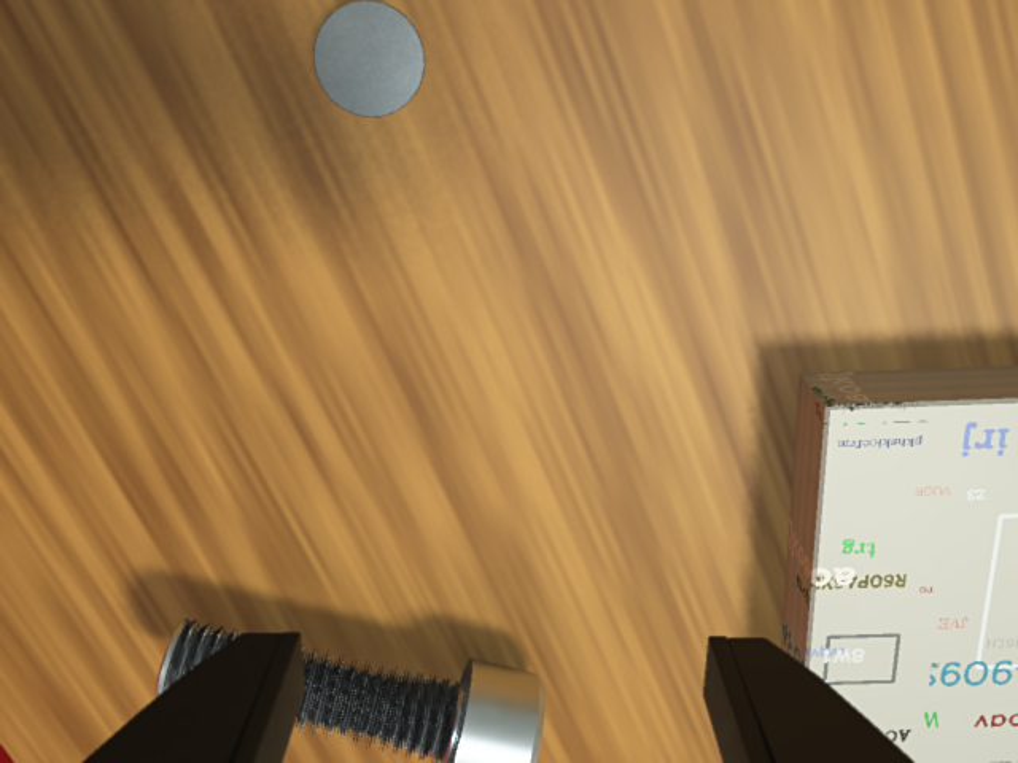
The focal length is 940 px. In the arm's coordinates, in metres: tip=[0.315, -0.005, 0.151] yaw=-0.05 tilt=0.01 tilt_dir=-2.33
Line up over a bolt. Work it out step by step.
Bolt: at (401, 711)
Spot straight below the gripper: (511, 384)
Error right in the picture ≈ -0.024 m
Error up in the picture ≈ -0.071 m
Picture right, in the arm's axes = (cos(yaw), sin(yaw)) = (cos(-0.05), sin(-0.05)) = (0.999, -0.050)
Picture up, in the arm's axes = (-sin(yaw), cos(yaw)) = (0.050, 0.999)
Move = error right × picture right + error up × picture up = -0.024 × (0.999, -0.050) + (-0.071) × (0.050, 0.999) = (-0.028, -0.070) m
Goal = tip + move = (0.315, -0.005) + (-0.028, -0.070) = (0.287, -0.075) m
Distance to move = √((-0.028)² + (-0.070)²) = 0.075 m
Already lined up (within 0.02 m)? 0.075 ≥ 0.02, so no
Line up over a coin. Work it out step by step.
Coin: at (369, 58)
Spot straight below the gripper: (511, 384)
Error right in the picture ≈ -0.028 m
Error up in the picture ≈ 0.069 m
Picture right, in the arm's axes = (cos(yaw), sin(yaw)) = (cos(-0.05), sin(-0.05)) = (0.999, -0.050)
Picture up, in the arm's axes = (-sin(yaw), cos(yaw)) = (0.050, 0.999)
Move = error right × picture right + error up × picture up = -0.028 × (0.999, -0.050) + 0.069 × (0.050, 0.999) = (-0.025, 0.070) m
Goal = tip + move = (0.315, -0.005) + (-0.025, 0.070) = (0.290, 0.065) m
Distance to move = √((-0.025)² + 0.070²) = 0.074 m
Already lined up (within 0.02 m)? 0.074 ≥ 0.02, so no
